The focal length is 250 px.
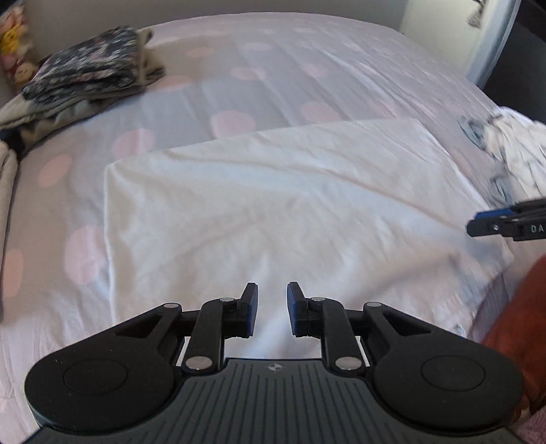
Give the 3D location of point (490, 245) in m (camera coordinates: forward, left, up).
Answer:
(0.293, -0.340, -0.028)

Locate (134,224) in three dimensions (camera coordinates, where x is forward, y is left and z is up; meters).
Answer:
(0.261, 0.160, 0.003)

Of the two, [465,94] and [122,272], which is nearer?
[122,272]

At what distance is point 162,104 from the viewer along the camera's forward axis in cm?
37.1

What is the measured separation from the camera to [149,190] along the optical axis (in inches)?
11.20

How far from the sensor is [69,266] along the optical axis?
225 millimetres

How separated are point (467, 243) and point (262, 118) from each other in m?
0.36

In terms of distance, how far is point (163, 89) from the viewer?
39.5 cm

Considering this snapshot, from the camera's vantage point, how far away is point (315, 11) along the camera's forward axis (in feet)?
3.06

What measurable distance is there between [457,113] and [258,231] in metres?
0.65

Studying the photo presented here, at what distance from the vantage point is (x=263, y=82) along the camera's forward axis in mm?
429

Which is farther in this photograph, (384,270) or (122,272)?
(384,270)

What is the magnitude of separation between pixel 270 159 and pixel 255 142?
0.04 meters

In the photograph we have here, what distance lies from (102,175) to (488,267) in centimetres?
57.4

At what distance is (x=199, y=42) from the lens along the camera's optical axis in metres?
0.53

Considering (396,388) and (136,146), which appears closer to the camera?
(396,388)

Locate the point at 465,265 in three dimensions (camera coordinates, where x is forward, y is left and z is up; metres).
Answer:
(0.276, -0.262, -0.051)

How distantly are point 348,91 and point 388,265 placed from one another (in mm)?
370

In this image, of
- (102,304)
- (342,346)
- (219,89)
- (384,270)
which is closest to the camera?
(342,346)

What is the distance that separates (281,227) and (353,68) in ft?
1.65

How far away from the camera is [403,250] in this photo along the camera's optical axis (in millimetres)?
278

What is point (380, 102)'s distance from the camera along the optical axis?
17.59 inches

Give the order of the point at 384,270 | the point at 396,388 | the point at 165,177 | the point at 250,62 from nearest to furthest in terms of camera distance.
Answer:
the point at 396,388
the point at 384,270
the point at 165,177
the point at 250,62
